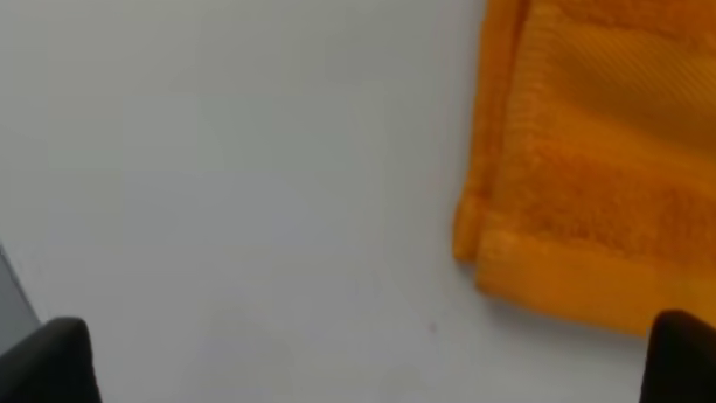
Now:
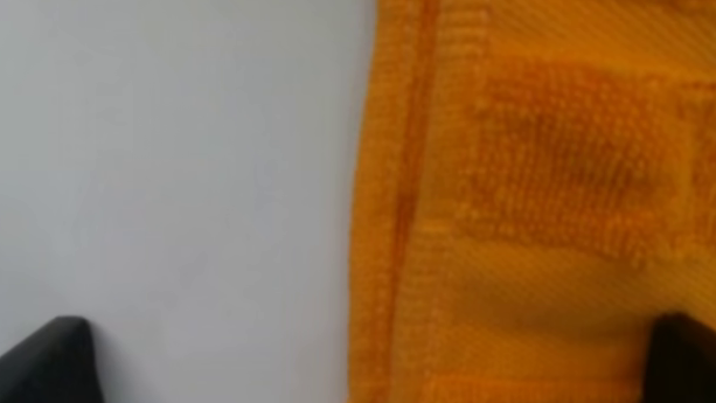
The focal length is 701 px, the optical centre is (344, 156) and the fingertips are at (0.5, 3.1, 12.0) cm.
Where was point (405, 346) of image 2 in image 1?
[515, 111]
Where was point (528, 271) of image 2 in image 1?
[611, 50]
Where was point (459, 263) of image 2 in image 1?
[560, 42]
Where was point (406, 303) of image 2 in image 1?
[518, 75]
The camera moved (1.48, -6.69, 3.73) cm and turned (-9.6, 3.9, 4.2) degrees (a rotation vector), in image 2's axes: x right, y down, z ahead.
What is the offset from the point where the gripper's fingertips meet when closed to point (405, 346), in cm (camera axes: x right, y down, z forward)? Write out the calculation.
Same point in image 1: (515, 111)
Lens distortion: small
With the camera's turn undone = (515, 111) rotated by (9.6, -3.9, -4.2) degrees = (461, -19)
Shift in y = -19 - 346 = -365 px
Pixels from centre = -19 - 156 = -175 px
Depth = (focal length · move down - pixels from centre · move ahead) / shift = (701 · (-6.69) - (-175) · 3.73) / (-365) = (-4689.69 - (-652.75)) / (-365) = -4036.94 / (-365) = 11.1 cm
Right of the camera = (x - centre x) · depth / focal length = (405 - 344) · 11.1 / 701 = 1.0 cm
Down from the camera = (y - centre y) · depth / focal length = (346 - 156) · 11.1 / 701 = 3.0 cm
From the fingertips = (right, down, depth) - fingertips = (1.0, 3.0, 11.1) - (0.5, 3.1, 12.0) = (0.5, -0.1, -0.9) cm
Would closing now pinch that exact spot? yes
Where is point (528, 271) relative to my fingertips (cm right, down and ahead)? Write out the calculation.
Same point in image 1: (611, 50)
Lens distortion: small
With the camera's turn undone = (611, 50) rotated by (9.6, -3.9, -4.2) degrees = (555, -89)
Shift in y = -89 - 271 = -360 px
Pixels from centre = -89 - 156 = -245 px
Depth = (focal length · move down - pixels from centre · move ahead) / shift = (701 · (-6.69) - (-245) · 3.73) / (-360) = (-4689.69 - (-913.85)) / (-360) = -3775.84 / (-360) = 10.5 cm
Right of the camera = (x - centre x) · depth / focal length = (528 - 344) · 10.5 / 701 = 2.8 cm
Down from the camera = (y - centre y) · depth / focal length = (271 - 156) · 10.5 / 701 = 1.7 cm
From the fingertips = (right, down, depth) - fingertips = (2.8, 1.7, 10.5) - (0.5, 3.1, 12.0) = (2.3, -1.4, -1.5) cm
Would closing now pinch that exact spot? no
